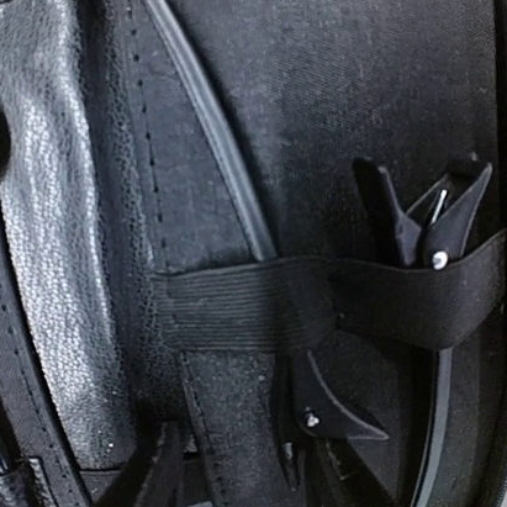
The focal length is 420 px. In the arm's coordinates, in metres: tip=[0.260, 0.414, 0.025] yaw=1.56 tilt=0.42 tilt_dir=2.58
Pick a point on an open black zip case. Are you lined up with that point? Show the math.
Open black zip case: pixel (354, 48)
Going straight down, the gripper lands at: (243, 441)
Error right in the image: about 0.029 m
Error up in the image: about 0.094 m
Image right, in the arm's axes = (cos(yaw), sin(yaw)) = (cos(1.56), sin(1.56)) = (0.011, 1.000)
Image up, in the arm's axes = (-sin(yaw), cos(yaw)) = (-1.000, 0.011)
Move = error right * image right + error up * image up = 0.029 * (0.011, 1.000) + 0.094 * (-1.000, 0.011) = (-0.094, 0.030) m
New position = tip + move = (0.260, 0.414) + (-0.094, 0.030) = (0.166, 0.444) m
Length of the move = sqrt((-0.094)^2 + 0.030^2) = 0.099 m
Lined up (within 0.02 m)? 0.099 >= 0.02, so no
